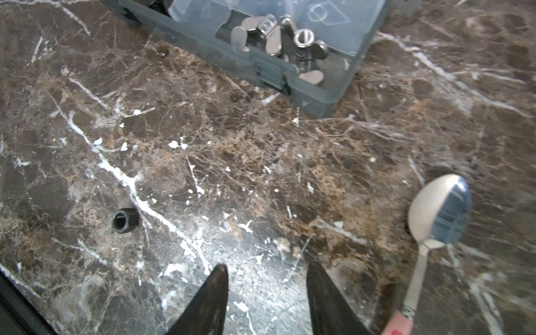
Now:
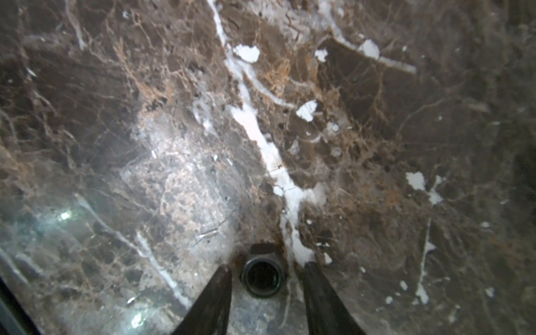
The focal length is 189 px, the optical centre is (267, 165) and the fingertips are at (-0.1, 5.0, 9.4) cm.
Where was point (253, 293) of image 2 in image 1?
[118, 232]
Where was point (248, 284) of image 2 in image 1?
[116, 229]
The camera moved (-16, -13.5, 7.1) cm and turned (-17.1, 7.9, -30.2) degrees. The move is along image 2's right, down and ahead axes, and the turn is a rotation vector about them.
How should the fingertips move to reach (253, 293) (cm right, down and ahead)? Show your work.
Same point in image 1: (118, 232)
Lens distortion: small
Corrected for the turn = (118, 232) rotated by (17.1, -7.9, 30.2) degrees = (70, 79)
Parallax in y = 79 − 293 = -214 px
Pixels from centre = 79 − 165 = -86 px
Depth = (focal length × move down − pixels from centre × move ahead) ÷ parallax = (189 × (-13.5) − (-86) × 7.1) ÷ (-214) = (-2551.5 − (-610.6)) ÷ (-214) = -1940.9 ÷ (-214) = 9.1 cm
Right of the camera ≈ -0.7 cm
Down from the camera ≈ 5.8 cm
From the fingertips = (right, down, depth) − fingertips = (-0.7, 5.8, 9.1) − (-0.1, 5.0, 9.4) = (-0.6, 0.8, -0.3) cm
Is that point where the fingertips would close? yes
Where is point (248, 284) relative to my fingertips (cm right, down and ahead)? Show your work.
Same point in image 1: (116, 229)
Lens distortion: small
Corrected for the turn = (116, 229) rotated by (17.1, -7.9, 30.2) degrees = (68, 74)
Parallax in y = 74 − 284 = -210 px
Pixels from centre = 74 − 165 = -91 px
Depth = (focal length × move down − pixels from centre × move ahead) ÷ parallax = (189 × (-13.5) − (-91) × 7.1) ÷ (-210) = (-2551.5 − (-646.1)) ÷ (-210) = -1905.4 ÷ (-210) = 9.1 cm
Right of the camera ≈ -1.0 cm
Down from the camera ≈ 5.3 cm
From the fingertips = (right, down, depth) − fingertips = (-1.0, 5.3, 9.1) − (-0.1, 5.0, 9.4) = (-0.9, 0.3, -0.3) cm
Is that point where the fingertips would close? yes
